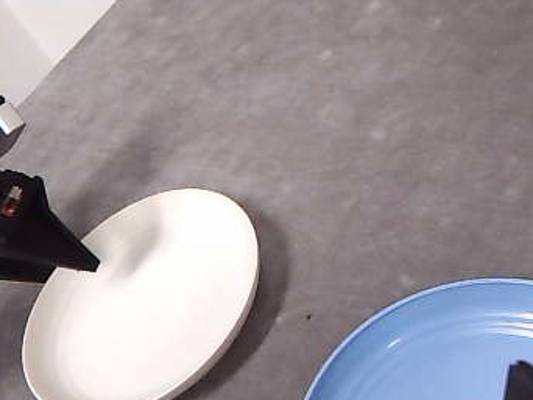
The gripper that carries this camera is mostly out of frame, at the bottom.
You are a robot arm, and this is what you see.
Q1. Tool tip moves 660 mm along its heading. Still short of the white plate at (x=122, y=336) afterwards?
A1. No

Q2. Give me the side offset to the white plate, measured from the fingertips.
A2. Seen from the wrist camera, the white plate is offset from the fingertips by 94 mm left.

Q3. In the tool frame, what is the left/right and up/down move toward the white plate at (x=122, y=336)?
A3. The in-plane displacement from the gripper axis to the white plate at (x=122, y=336) amounts to 94 mm left and 202 mm down.

